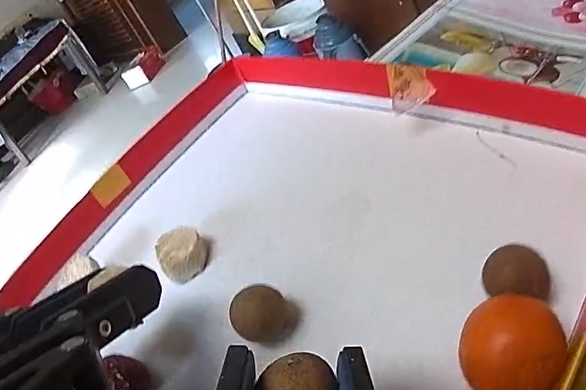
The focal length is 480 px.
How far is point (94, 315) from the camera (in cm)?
14.2
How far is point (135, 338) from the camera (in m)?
0.210
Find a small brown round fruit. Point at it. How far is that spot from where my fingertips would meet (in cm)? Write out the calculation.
Where the fingertips would meet: at (298, 367), depth ~ 12.9 cm
Small brown round fruit: at (259, 312), depth ~ 17.2 cm
Forward = object depth - fingertip depth = 17.2 - 12.9 = 4.3 cm
Right of the fingertips ~ -1.4 cm
Down from the fingertips ~ -0.9 cm
Straight-line distance = sqrt(forward**2 + right**2 + down**2) = sqrt(4.3**2 + (-1.4)**2 + (-0.9)**2) = 4.6 cm
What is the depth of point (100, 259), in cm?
26.5
